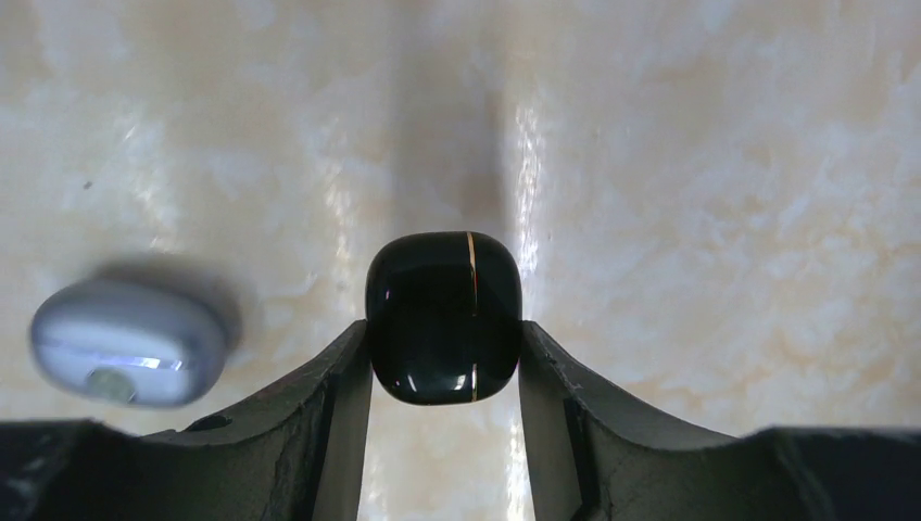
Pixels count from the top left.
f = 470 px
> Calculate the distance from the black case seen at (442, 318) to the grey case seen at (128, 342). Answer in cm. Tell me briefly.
Best guess: 11.4 centimeters.
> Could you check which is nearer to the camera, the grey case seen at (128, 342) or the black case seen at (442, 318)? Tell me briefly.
That would be the black case.
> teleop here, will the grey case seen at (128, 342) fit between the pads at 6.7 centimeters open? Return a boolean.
True
